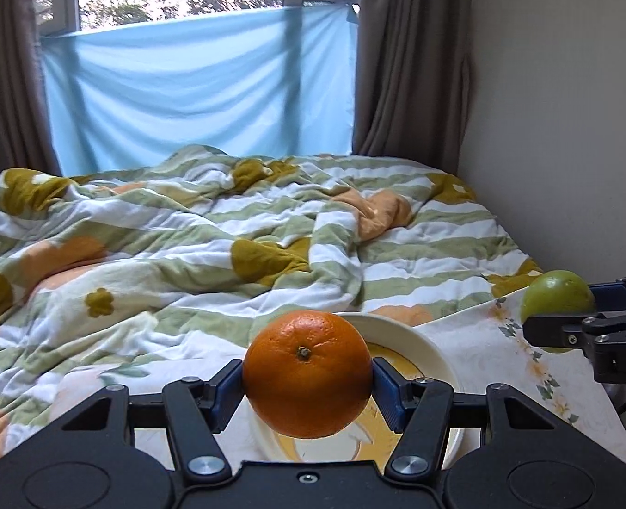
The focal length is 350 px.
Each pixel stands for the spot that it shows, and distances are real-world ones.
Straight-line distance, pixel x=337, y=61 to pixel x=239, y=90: 41.2 cm.
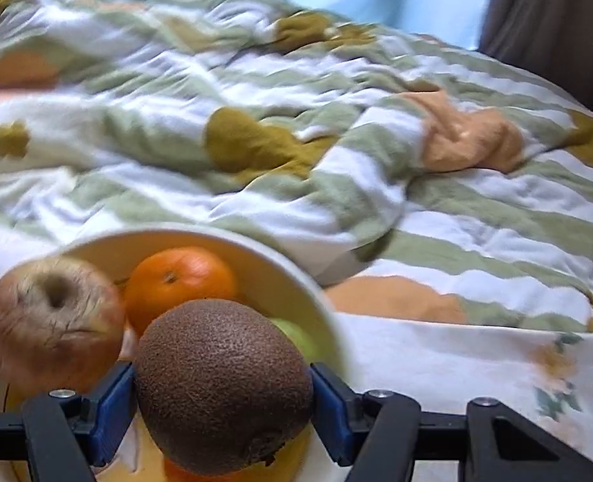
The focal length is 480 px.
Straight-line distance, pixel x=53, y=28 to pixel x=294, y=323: 73.4 cm.
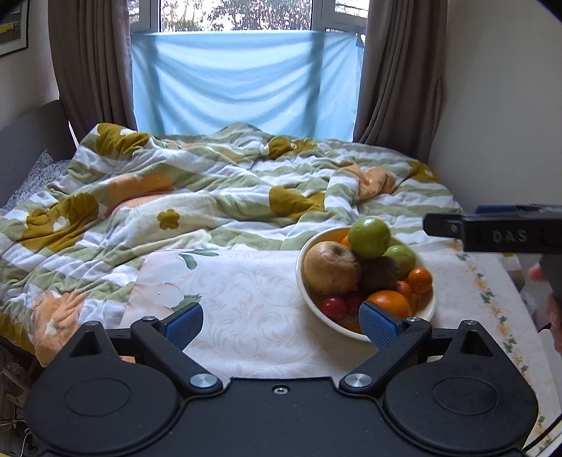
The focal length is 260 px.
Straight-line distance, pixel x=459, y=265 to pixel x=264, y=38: 135.5 cm.
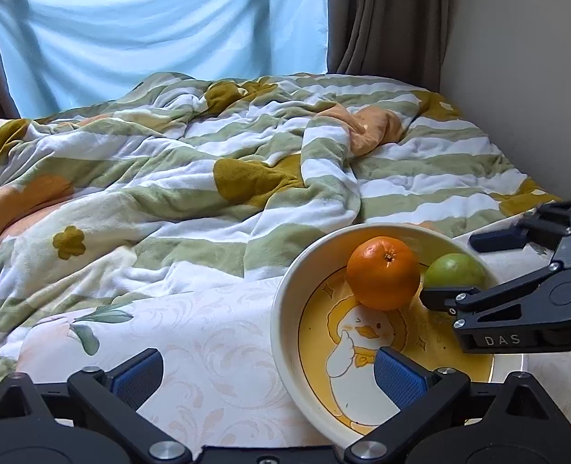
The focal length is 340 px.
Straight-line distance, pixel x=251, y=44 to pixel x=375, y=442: 140.2 cm.
